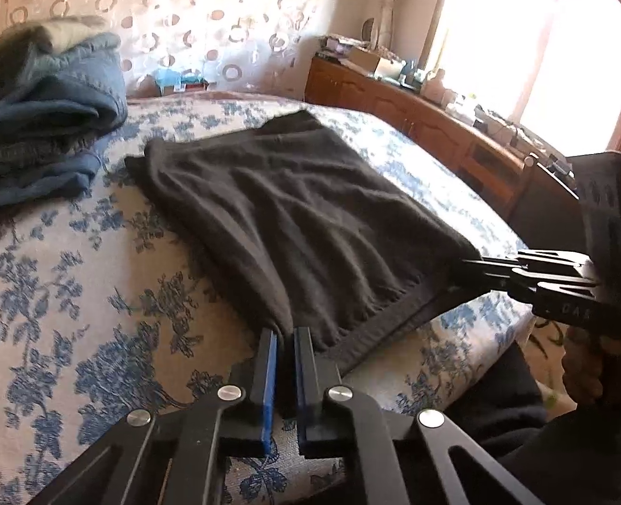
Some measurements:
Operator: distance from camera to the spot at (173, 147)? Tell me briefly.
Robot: Depth: 0.223 meters.
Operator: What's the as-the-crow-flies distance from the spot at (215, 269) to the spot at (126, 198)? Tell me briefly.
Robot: They're about 0.103 meters apart.
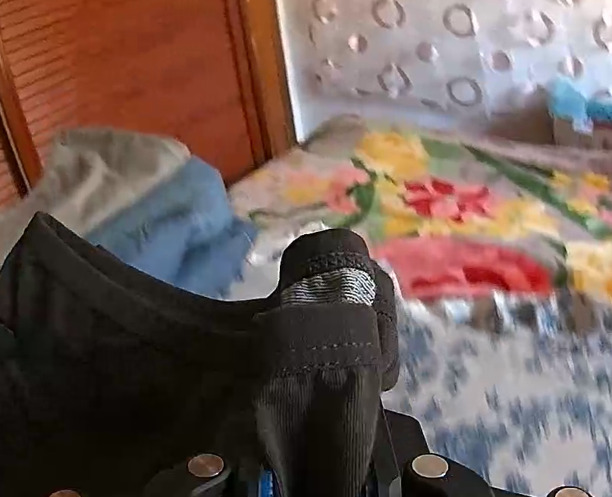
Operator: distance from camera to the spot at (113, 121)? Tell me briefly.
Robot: Depth: 0.928 meters.
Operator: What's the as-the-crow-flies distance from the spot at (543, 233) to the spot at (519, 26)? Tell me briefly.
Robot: They're about 1.159 meters apart.
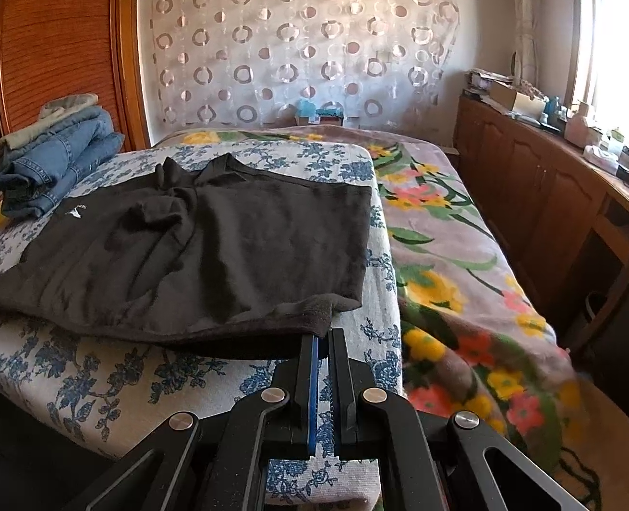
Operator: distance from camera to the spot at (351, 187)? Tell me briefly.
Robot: Depth: 0.352 meters.
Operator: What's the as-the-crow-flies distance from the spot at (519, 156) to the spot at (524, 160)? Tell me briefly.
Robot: They're about 0.048 meters apart.
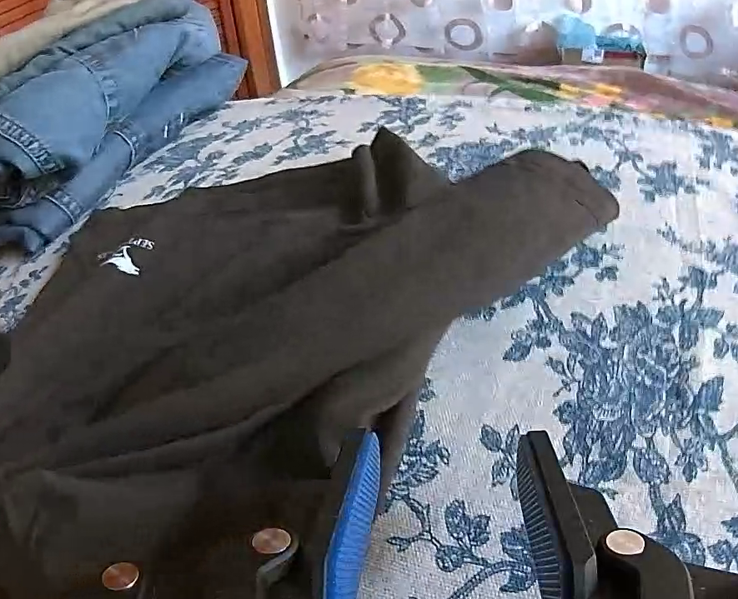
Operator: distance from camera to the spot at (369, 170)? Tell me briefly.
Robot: Depth: 0.250 meters.
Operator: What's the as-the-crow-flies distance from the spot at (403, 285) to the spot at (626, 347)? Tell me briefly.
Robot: They're about 0.082 meters apart.
